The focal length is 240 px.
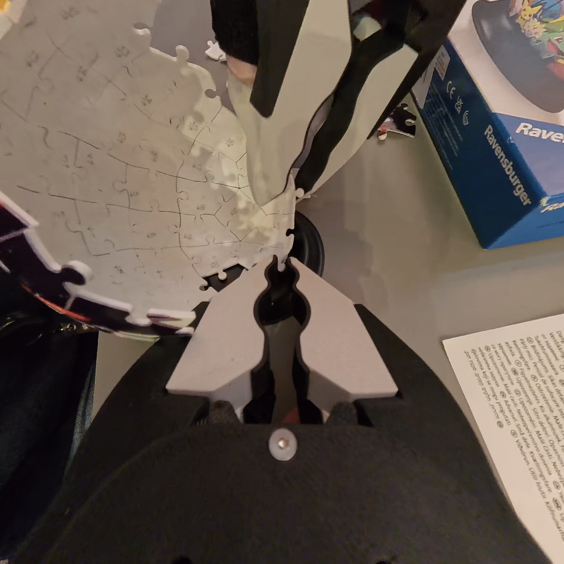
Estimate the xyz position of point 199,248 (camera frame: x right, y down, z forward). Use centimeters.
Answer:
(-5.6, -2.3, 16.1)

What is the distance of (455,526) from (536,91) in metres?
0.163

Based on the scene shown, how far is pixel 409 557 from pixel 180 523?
37mm

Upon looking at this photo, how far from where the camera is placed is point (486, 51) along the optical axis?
0.116 m

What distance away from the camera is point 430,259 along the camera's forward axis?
14.1cm

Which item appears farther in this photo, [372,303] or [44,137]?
[372,303]

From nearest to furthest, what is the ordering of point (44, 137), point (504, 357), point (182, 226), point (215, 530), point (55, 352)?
point (215, 530), point (44, 137), point (504, 357), point (182, 226), point (55, 352)

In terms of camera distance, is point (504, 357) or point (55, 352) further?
point (55, 352)

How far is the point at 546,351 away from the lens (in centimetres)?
11.5

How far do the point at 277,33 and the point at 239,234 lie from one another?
0.351 feet

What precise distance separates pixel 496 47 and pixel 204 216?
7.03 inches

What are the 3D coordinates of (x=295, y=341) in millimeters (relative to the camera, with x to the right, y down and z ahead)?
(8, 38, 150)

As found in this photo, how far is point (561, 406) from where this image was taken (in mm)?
108

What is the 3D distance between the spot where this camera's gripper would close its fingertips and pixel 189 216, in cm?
6.9

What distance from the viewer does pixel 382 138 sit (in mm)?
169

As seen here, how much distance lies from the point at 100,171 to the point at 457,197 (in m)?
0.201

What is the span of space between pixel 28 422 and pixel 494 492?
0.248 m

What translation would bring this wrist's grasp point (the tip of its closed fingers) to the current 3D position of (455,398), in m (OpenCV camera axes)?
(0.087, 0.074, -0.033)

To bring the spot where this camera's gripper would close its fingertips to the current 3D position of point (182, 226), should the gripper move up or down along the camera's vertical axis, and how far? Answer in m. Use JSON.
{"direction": "up", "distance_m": 0.022}

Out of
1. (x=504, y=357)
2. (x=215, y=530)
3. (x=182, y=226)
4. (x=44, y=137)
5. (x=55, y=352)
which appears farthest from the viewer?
(x=55, y=352)

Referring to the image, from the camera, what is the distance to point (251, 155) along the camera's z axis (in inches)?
4.65

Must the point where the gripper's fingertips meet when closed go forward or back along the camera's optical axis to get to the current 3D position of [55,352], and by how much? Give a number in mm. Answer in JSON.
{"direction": "forward", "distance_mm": 25}

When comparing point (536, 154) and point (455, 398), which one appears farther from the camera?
point (455, 398)

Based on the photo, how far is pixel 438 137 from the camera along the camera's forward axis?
154 mm

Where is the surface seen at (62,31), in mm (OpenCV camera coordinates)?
(-76, -87, 82)

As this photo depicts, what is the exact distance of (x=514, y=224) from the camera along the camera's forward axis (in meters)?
0.108

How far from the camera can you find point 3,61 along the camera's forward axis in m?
0.071
